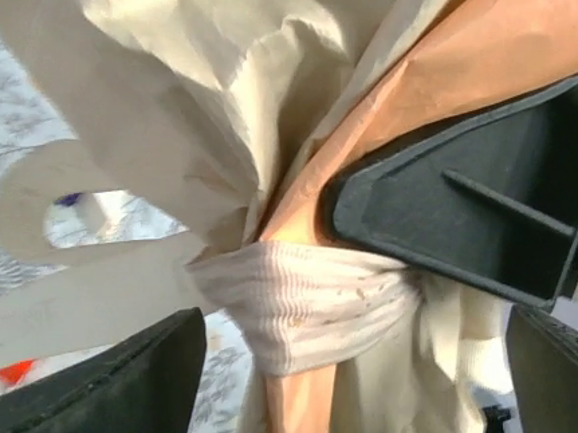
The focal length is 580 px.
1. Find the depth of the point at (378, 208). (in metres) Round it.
About 0.12 m.
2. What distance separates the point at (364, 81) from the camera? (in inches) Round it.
About 4 in.
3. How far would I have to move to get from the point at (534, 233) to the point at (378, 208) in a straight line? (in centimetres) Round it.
About 6 cm.
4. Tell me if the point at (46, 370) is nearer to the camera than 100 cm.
Yes.
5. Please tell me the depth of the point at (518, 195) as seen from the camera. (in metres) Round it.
About 0.15 m.
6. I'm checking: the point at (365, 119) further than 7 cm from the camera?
Yes.
